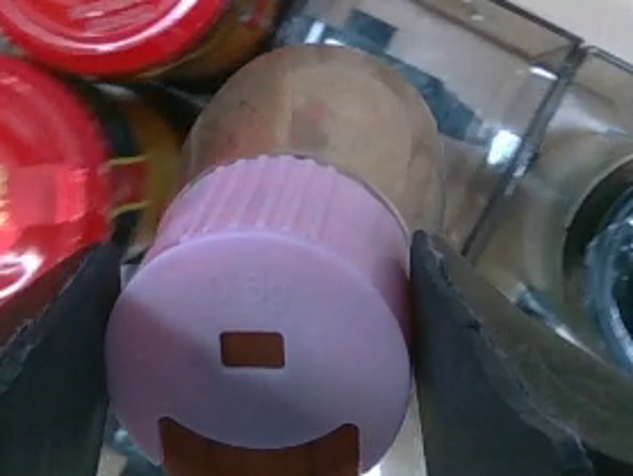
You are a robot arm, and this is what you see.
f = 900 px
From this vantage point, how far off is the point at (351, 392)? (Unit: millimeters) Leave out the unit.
133
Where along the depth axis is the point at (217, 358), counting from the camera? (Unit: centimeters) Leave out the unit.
13.2
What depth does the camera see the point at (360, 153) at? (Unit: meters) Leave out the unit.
0.153
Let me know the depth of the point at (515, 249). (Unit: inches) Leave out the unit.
12.2
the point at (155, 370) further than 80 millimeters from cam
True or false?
True.
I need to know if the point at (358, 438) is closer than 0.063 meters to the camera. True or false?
False.
